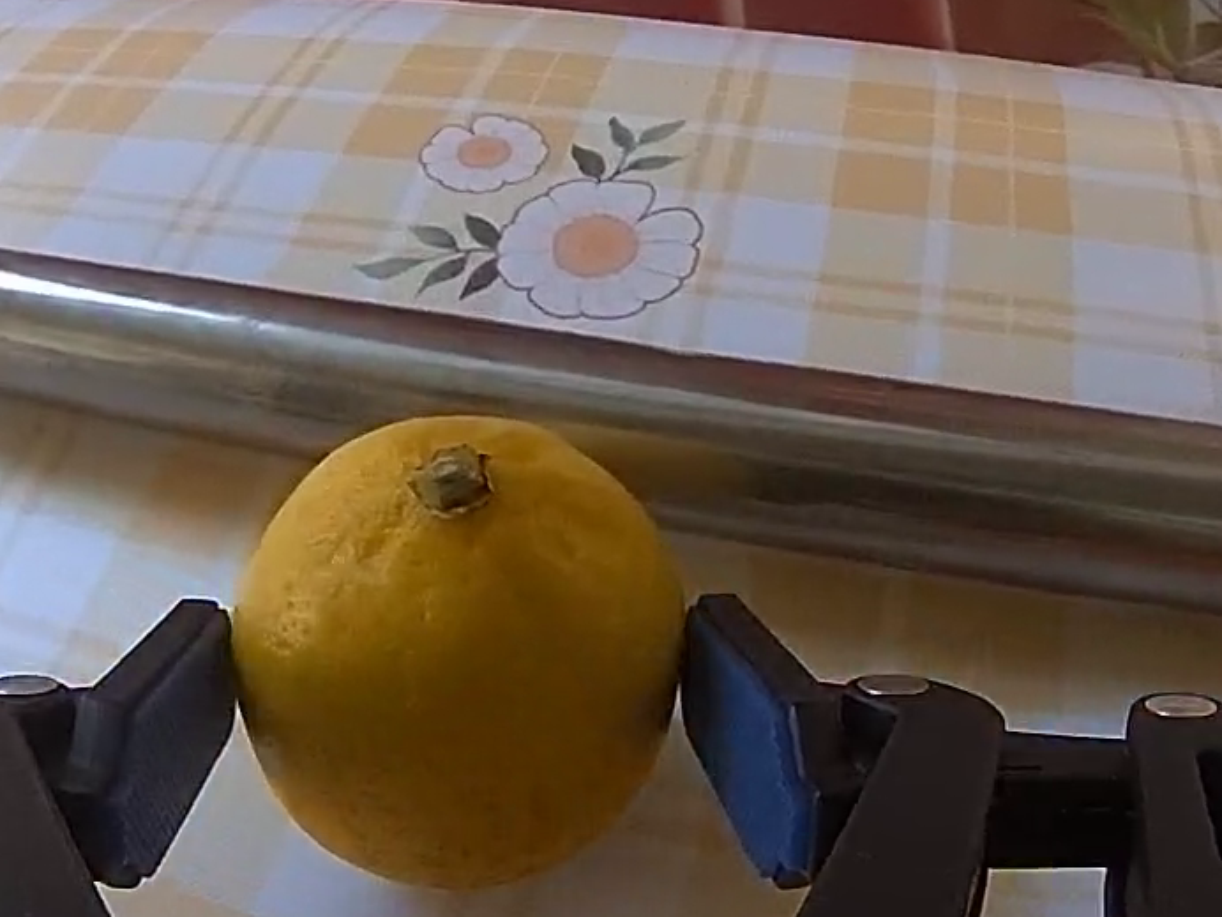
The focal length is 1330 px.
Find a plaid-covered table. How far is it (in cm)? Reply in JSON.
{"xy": [1048, 177], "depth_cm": 25.4}
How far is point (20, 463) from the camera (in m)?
0.23
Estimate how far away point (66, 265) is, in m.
0.23
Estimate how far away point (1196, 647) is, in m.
0.17
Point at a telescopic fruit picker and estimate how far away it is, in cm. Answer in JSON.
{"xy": [694, 407], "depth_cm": 19.1}
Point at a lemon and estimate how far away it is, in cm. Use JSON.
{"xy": [460, 698], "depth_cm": 11.8}
